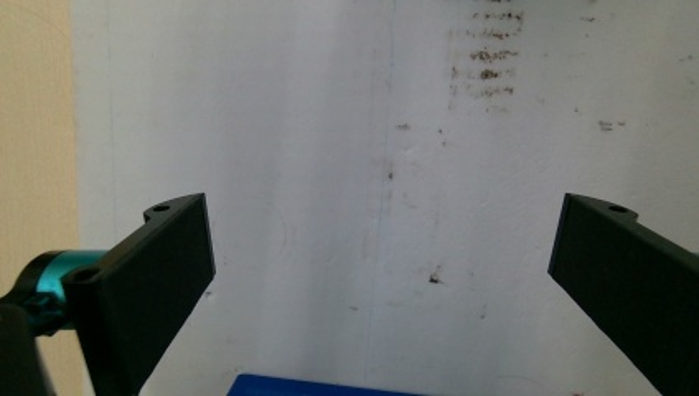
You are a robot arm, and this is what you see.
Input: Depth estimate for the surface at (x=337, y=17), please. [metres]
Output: Seen from the camera, the surface at (x=337, y=17) lies at a depth of 0.218 metres.
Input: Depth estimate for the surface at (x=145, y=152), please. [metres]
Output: Seen from the camera, the surface at (x=145, y=152) lies at a depth of 0.233 metres.
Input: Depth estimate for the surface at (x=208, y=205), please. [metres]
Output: Seen from the camera, the surface at (x=208, y=205) lies at a depth of 0.237 metres.
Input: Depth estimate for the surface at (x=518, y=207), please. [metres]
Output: Seen from the camera, the surface at (x=518, y=207) lies at a depth of 0.231 metres.
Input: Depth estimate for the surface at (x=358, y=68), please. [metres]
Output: Seen from the camera, the surface at (x=358, y=68) lies at a depth of 0.222 metres.
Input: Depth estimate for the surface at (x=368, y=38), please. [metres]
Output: Seen from the camera, the surface at (x=368, y=38) lies at a depth of 0.219 metres.
